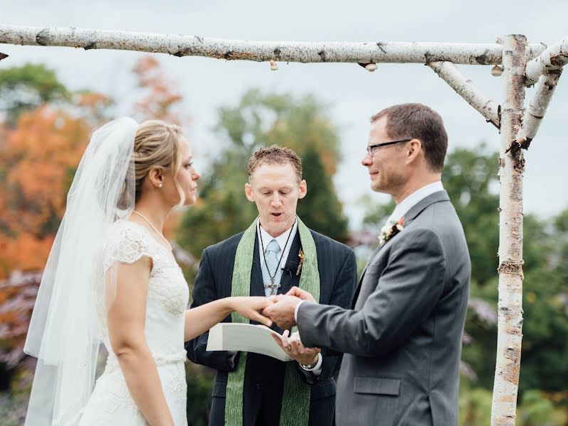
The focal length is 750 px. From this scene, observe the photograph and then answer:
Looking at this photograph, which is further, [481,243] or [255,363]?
[481,243]

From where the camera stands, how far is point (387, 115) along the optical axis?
359 centimetres

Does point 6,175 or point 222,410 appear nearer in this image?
point 222,410

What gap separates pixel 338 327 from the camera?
10.7 feet

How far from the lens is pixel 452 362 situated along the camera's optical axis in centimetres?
327

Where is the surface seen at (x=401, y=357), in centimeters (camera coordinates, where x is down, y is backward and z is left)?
(62, -322, -50)

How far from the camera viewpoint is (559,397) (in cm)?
2114

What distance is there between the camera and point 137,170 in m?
3.44

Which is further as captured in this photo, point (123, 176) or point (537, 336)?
point (537, 336)

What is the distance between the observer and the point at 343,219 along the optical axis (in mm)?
11959

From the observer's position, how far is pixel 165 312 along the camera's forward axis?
3.40 metres

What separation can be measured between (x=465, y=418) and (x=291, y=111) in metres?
14.6

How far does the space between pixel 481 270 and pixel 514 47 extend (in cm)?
1688

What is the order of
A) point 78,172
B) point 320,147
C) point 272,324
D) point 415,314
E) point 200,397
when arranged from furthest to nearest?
point 320,147
point 200,397
point 272,324
point 78,172
point 415,314

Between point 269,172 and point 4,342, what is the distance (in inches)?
555

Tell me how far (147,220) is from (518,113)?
2139 mm

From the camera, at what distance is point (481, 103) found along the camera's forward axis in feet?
14.5

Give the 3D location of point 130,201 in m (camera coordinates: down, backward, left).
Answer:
(-0.05, -3.43, 0.70)

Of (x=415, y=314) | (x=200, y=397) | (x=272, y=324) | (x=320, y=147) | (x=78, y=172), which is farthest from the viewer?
(x=320, y=147)

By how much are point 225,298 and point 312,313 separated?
866mm

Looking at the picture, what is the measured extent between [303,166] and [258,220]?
7.67 meters

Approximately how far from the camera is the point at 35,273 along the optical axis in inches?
412

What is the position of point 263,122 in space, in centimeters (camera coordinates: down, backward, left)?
(-319, -2647, 71)
